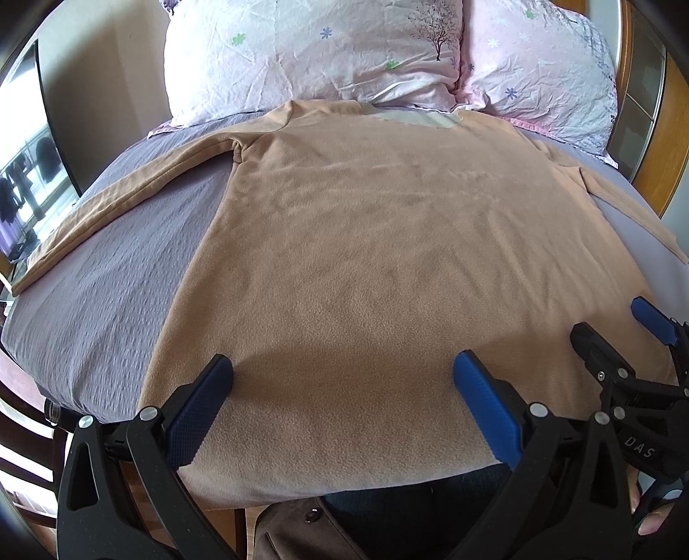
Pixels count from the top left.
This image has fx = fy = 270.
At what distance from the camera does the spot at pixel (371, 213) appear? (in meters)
about 0.177 meters

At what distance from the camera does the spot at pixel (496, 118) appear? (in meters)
about 0.323 meters

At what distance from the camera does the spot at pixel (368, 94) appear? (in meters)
about 0.341 meters

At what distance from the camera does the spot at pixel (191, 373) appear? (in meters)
about 0.109 meters

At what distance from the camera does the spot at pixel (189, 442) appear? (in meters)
about 0.066 meters

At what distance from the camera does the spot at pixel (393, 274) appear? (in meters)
about 0.145 meters

